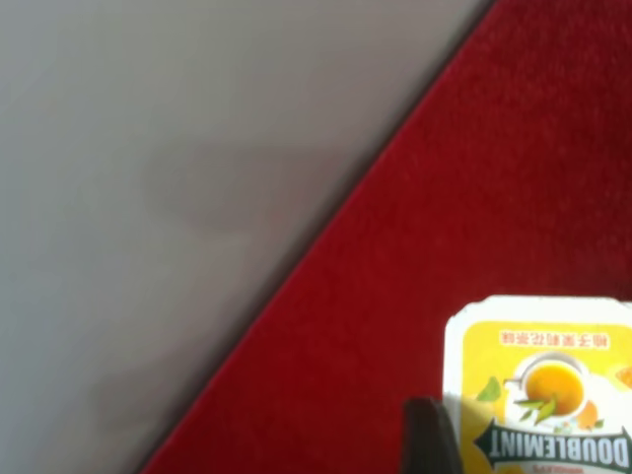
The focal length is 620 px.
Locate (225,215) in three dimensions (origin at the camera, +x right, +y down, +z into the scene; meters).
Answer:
(-0.033, -0.008, 0.227)

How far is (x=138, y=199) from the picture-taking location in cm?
20.4

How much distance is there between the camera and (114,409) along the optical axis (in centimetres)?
22.9

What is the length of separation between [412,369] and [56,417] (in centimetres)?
12.4

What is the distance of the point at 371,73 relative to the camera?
24.5 cm

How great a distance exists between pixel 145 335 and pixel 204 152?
0.230 ft

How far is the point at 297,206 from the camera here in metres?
0.244

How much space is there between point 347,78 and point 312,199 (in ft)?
0.160

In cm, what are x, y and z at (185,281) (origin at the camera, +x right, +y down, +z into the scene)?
(-4.8, 1.6, 22.7)

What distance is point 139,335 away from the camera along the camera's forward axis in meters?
0.224

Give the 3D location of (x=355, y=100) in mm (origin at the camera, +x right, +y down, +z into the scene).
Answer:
(16, -54, 244)

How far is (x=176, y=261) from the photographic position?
0.727 ft

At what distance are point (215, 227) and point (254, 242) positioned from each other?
1.9 centimetres

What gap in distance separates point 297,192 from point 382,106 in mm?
51

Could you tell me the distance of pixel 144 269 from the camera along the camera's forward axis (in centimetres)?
21.6

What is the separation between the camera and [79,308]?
206mm

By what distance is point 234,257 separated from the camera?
23.5cm
